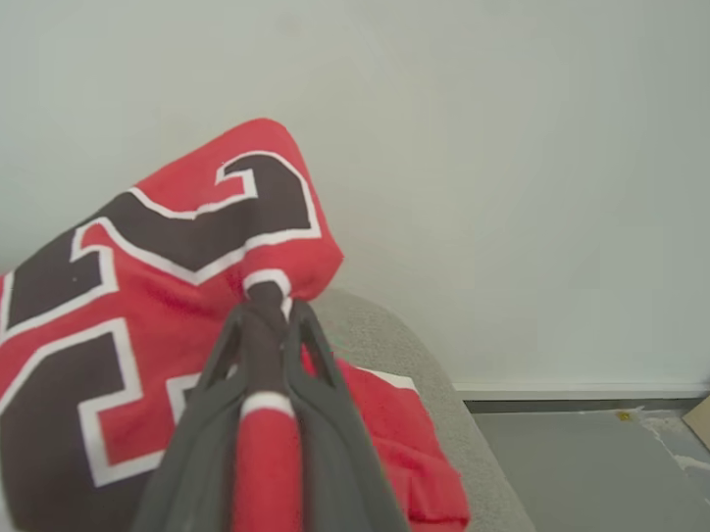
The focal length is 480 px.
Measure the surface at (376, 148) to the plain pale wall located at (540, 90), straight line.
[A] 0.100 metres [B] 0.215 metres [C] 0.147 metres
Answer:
C
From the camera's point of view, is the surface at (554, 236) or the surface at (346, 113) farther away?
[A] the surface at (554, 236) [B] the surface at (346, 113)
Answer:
A
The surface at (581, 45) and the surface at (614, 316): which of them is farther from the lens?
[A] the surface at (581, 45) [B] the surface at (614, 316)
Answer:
B
